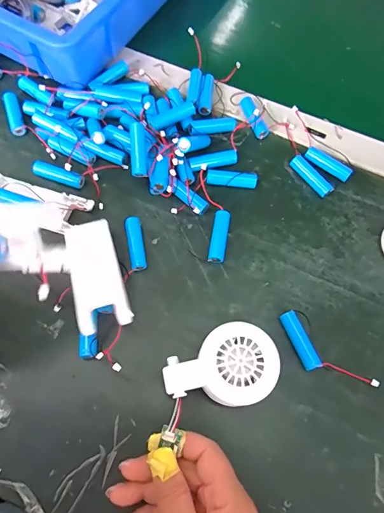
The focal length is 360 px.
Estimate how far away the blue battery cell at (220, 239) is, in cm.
35.0
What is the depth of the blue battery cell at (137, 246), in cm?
34.5
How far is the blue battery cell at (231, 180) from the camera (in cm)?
37.2
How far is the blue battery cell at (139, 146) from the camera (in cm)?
35.4
